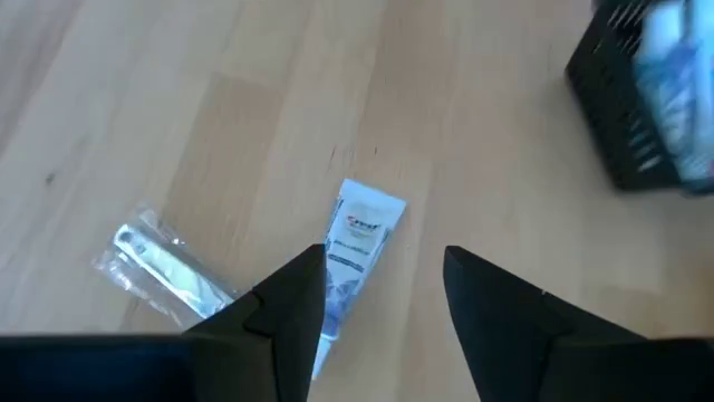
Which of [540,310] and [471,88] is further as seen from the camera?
[471,88]

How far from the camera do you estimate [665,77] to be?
0.193 meters

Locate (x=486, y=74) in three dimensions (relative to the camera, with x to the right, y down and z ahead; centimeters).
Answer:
(8.5, -8.0, 23.1)

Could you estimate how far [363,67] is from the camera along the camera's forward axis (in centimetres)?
22.7

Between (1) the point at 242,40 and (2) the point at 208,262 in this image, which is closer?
(2) the point at 208,262

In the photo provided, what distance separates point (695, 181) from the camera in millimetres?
164

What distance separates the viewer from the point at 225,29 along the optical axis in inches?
8.96

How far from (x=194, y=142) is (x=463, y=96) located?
0.164 meters

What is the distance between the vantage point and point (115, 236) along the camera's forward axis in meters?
0.189

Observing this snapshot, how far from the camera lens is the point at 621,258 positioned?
20.5 cm

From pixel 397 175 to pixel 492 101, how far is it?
8.0 cm

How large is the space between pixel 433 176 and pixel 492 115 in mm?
57

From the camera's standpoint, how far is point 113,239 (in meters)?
0.189

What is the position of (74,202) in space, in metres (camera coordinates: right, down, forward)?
(-0.151, 0.002, 0.193)

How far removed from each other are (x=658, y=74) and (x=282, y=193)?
21.5 cm

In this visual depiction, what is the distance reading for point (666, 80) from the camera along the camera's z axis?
0.633ft

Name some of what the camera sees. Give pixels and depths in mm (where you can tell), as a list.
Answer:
- clear sachet (166, 269)
- white tube (357, 241): 186 mm
